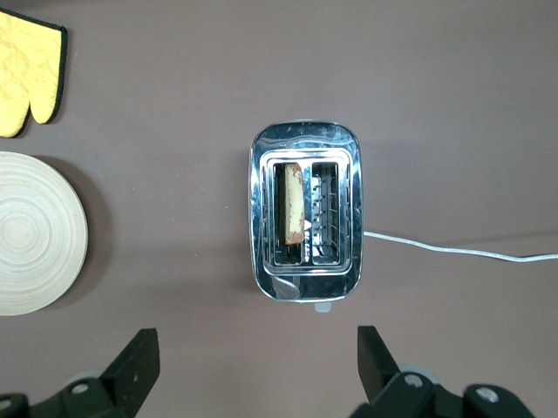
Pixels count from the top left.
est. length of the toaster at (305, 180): 9.6 inches
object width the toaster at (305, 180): 6.0 inches
